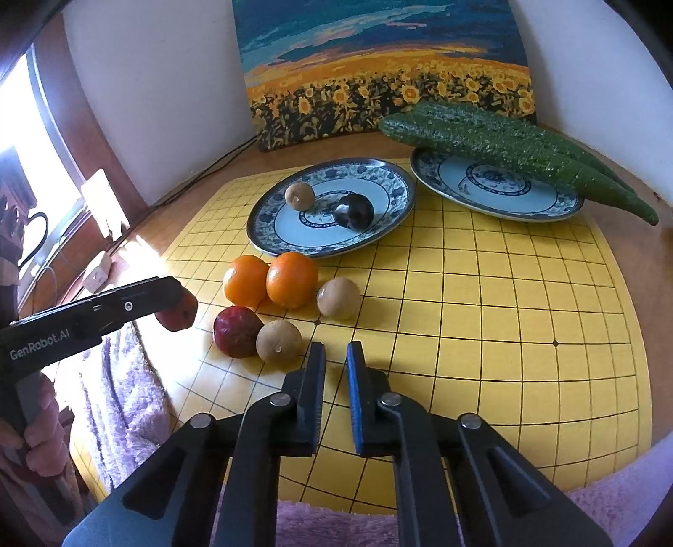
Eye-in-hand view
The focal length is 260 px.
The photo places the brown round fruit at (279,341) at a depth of 12.5 cm.
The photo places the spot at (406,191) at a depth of 20.0 cm.
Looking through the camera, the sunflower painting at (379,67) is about 29.5 cm away.
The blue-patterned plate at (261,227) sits 21.9 cm from the camera.
